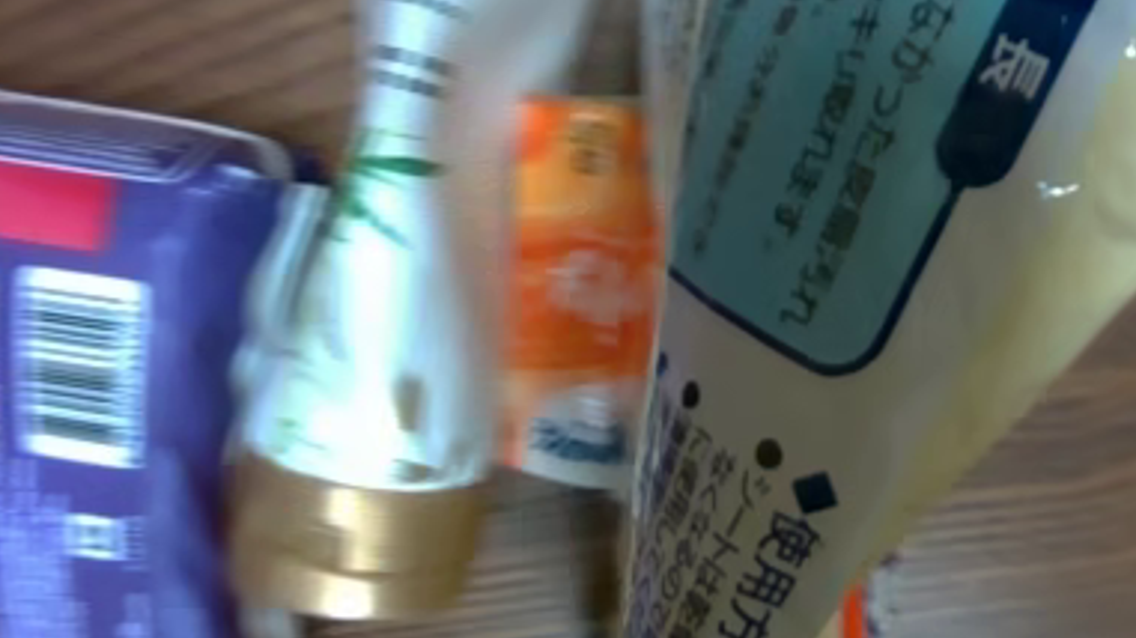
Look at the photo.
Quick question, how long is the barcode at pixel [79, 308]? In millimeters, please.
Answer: About 32 mm.
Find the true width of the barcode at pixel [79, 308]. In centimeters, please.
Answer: About 2.1 cm.
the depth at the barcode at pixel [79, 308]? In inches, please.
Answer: About 6.2 in.
